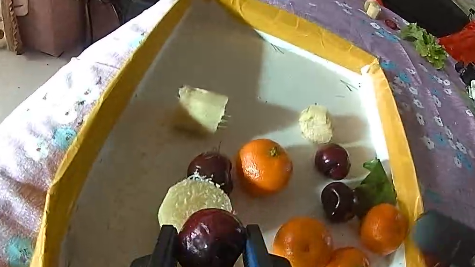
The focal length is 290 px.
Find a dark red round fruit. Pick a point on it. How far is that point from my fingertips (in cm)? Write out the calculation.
Where the fingertips would meet: at (210, 233), depth ≈ 13.1 cm
Dark red round fruit: at (211, 165), depth ≈ 16.9 cm
Ahead = object depth − fingertip depth = 16.9 − 13.1 = 3.8 cm
Right of the fingertips ≈ 0.0 cm
Down from the fingertips ≈ -3.1 cm
Distance = √(ahead² + right² + down²) = √(3.8² + 0.0² + (-3.1)²) = 4.9 cm
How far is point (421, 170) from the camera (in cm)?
26.0
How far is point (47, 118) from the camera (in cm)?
18.4
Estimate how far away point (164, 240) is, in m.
0.101
